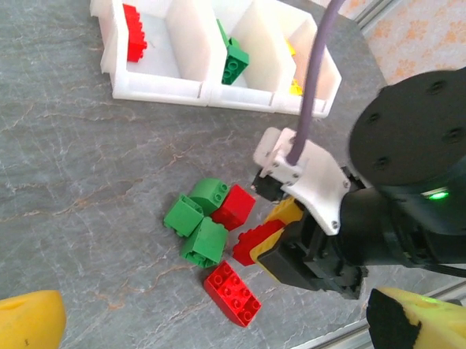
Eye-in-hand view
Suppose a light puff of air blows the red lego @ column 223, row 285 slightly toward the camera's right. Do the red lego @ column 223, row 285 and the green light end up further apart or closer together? closer together
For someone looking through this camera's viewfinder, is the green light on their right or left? right
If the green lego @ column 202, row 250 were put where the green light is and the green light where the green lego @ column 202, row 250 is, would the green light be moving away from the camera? yes
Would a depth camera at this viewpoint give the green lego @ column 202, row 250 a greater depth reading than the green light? yes
